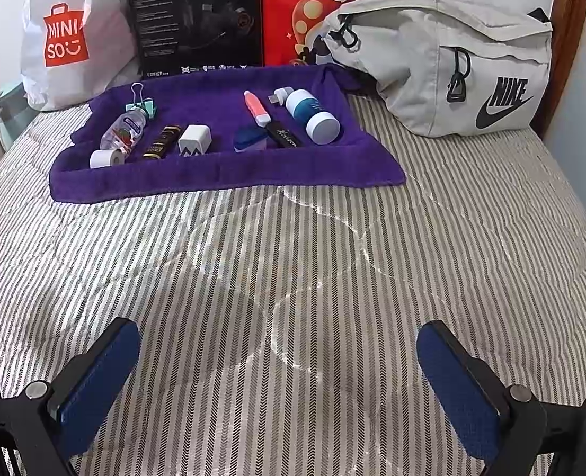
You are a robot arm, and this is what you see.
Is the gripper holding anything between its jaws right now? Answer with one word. No
Estimate the camera's range to the spot at pixel [429, 309]. (in cm) Number only. 23.5
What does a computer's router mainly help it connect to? A network or the internet
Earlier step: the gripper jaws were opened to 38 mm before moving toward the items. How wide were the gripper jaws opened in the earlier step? The jaws were opened to 38 mm.
The purple towel seen at [219, 174] or the spot at pixel [308, 134]: which one is nearer the camera? purple towel seen at [219, 174]
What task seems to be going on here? The gripper seems to be getting ready to pick up or sort the small items laid out on the purple cloth.
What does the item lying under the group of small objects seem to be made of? It seems to be made of soft fabric, like a towel.
